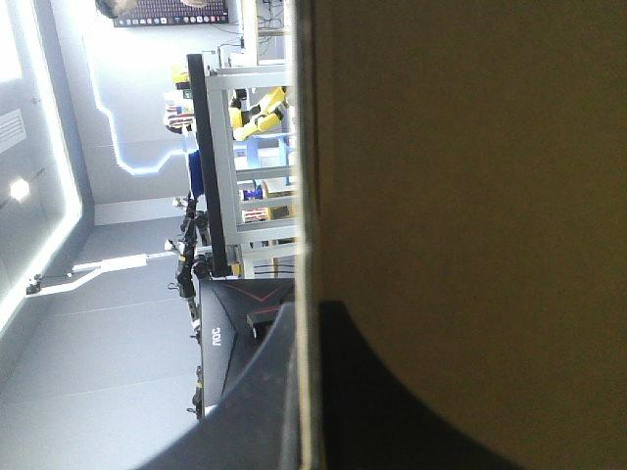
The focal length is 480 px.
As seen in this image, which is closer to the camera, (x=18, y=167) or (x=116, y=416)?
(x=116, y=416)

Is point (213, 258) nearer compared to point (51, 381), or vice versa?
point (213, 258)

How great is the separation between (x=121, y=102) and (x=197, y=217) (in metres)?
3.422

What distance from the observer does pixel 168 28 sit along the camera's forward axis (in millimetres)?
5090

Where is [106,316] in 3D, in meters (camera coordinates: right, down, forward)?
(-1.509, 0.787, 3.624)

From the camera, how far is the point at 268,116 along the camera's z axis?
121.70 inches

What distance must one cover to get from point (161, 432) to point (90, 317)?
125.0cm

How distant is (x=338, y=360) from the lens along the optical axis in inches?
3.47

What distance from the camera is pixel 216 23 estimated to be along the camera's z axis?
526.0 cm

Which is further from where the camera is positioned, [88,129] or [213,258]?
[88,129]

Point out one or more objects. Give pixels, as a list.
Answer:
- board (470, 197)

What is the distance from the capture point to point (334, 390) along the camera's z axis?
7.9 centimetres

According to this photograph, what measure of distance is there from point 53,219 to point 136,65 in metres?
1.795

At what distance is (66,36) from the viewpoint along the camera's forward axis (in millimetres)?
4774

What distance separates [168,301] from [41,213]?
1397 millimetres

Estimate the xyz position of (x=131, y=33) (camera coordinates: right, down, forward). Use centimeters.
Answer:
(-180.7, -180.6, 496.7)

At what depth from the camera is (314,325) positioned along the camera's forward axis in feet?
0.336

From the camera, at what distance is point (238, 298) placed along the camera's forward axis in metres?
1.721
